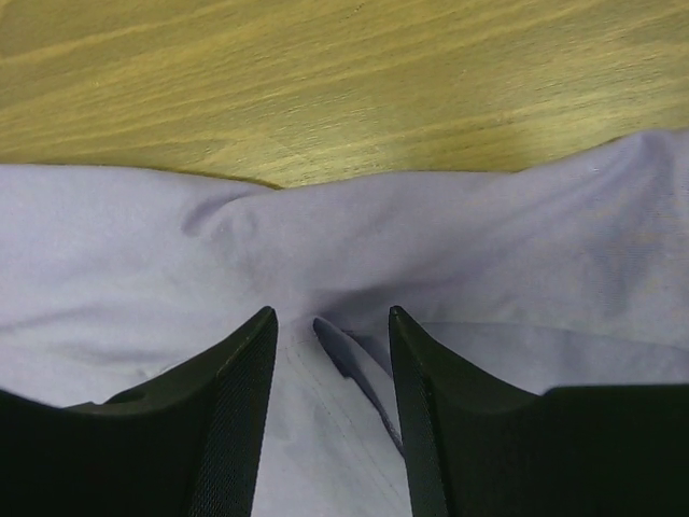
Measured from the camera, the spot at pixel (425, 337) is 11cm away.
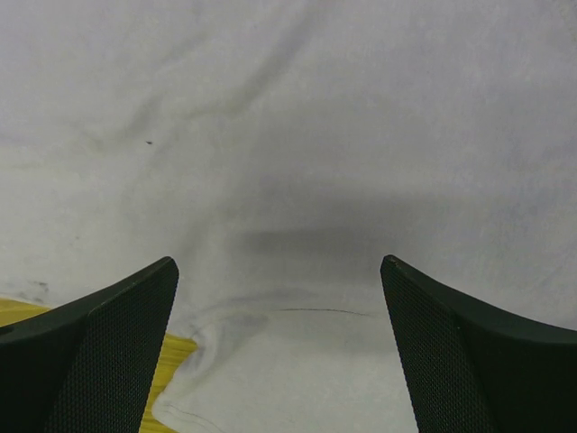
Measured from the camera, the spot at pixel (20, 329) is 8cm away.
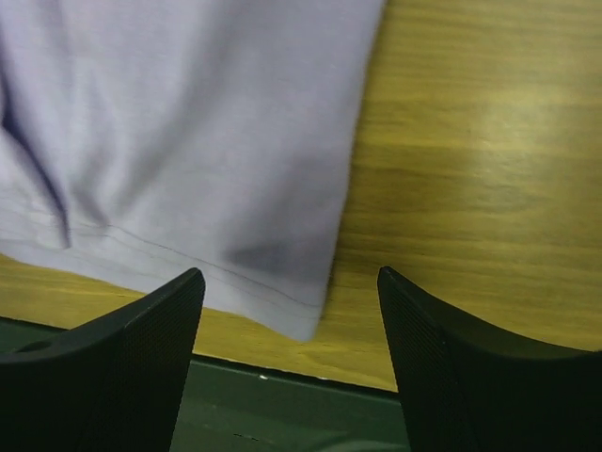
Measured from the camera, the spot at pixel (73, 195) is 17cm away.
